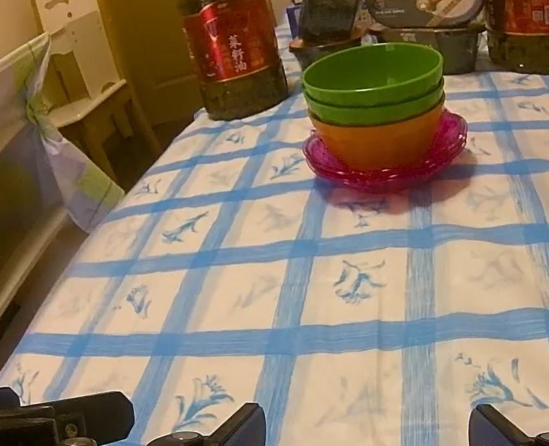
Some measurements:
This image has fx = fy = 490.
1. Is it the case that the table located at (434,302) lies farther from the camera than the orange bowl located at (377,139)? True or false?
false
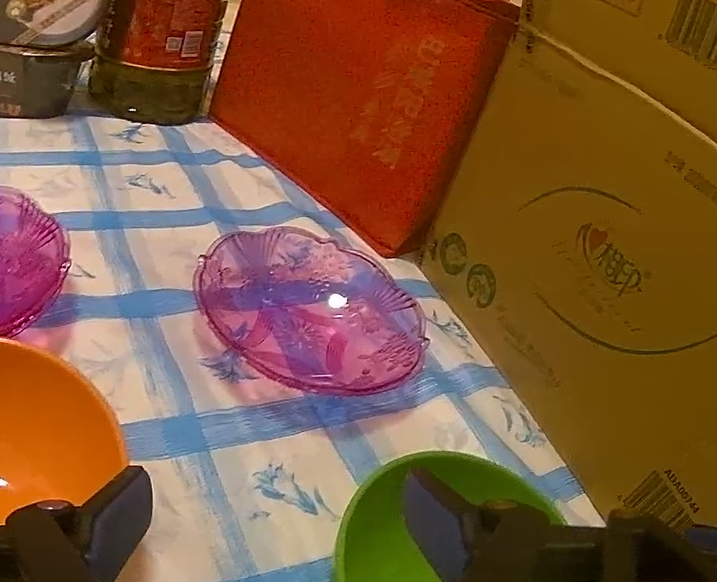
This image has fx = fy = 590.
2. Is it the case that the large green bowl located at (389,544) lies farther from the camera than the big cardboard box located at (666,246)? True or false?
false
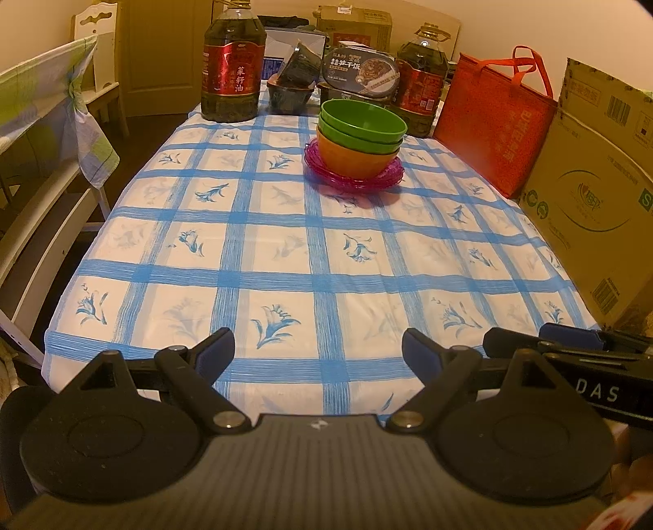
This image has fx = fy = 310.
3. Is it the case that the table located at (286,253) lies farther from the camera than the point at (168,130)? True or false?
false
